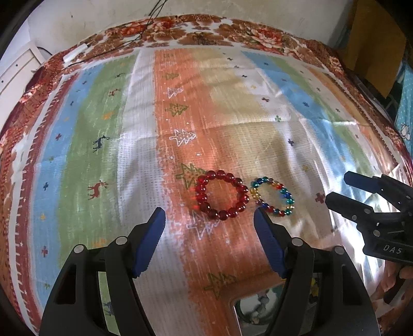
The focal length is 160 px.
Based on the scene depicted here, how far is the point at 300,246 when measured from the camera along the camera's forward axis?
0.07m

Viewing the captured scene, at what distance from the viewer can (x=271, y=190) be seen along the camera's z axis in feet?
0.71

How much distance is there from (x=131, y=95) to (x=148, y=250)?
0.32 m

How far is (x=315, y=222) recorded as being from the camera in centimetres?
19.1

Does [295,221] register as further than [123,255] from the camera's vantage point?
Yes

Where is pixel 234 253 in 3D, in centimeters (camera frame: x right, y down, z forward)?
(3.0, 9.8, 16.9)

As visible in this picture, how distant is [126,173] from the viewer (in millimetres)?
200

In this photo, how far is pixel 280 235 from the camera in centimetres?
7.9

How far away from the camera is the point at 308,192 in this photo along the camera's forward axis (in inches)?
8.51

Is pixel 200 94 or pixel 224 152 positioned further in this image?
pixel 200 94

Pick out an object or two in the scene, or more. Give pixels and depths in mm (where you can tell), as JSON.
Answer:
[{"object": "red bead bracelet", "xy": [222, 194]}, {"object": "metal tin", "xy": [234, 305]}, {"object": "multicoloured bead bracelet", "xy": [273, 195]}, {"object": "brown board", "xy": [377, 46]}, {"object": "striped bedspread", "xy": [144, 145], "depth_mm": 228}]

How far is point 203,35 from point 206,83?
424 mm

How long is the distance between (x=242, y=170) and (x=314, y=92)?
1.413 feet

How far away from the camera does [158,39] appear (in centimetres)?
45.3

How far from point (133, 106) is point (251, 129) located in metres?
0.23

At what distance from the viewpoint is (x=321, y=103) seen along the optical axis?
36.6cm

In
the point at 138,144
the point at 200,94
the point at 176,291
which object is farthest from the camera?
the point at 200,94

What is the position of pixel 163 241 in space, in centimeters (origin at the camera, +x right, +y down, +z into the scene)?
(-5.2, 8.1, 16.5)
